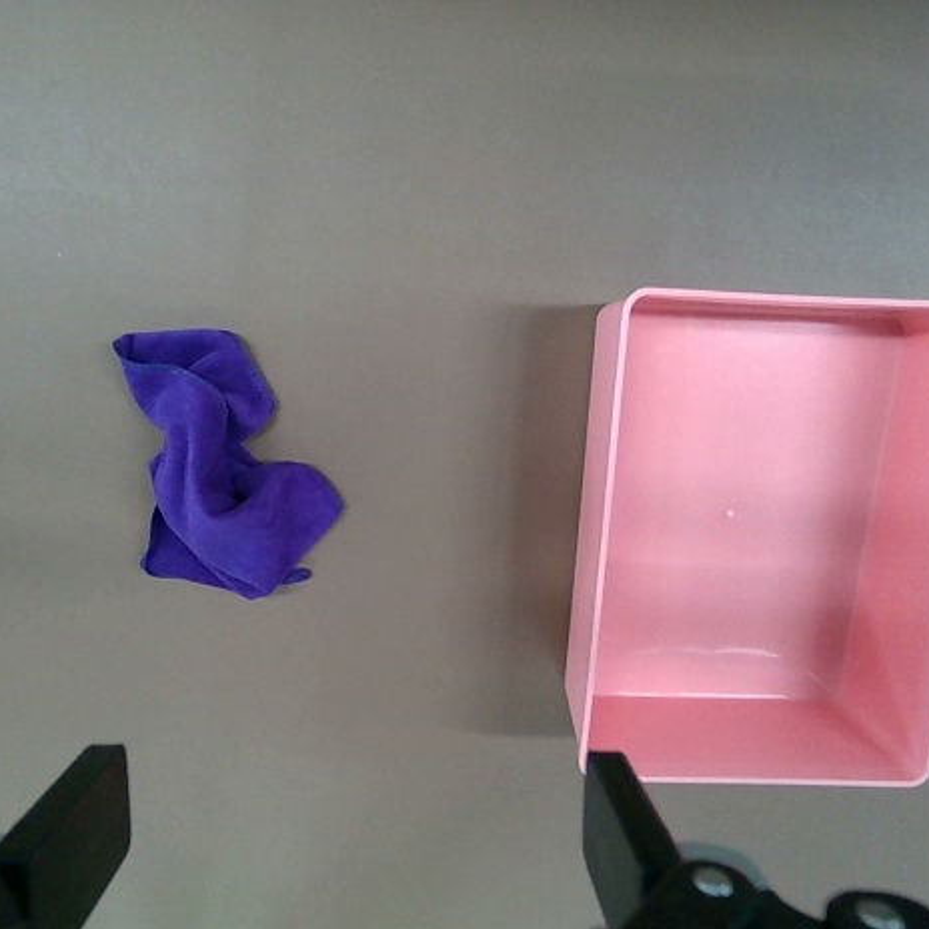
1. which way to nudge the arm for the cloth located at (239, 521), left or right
left
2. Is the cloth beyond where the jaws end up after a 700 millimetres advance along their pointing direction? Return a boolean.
false
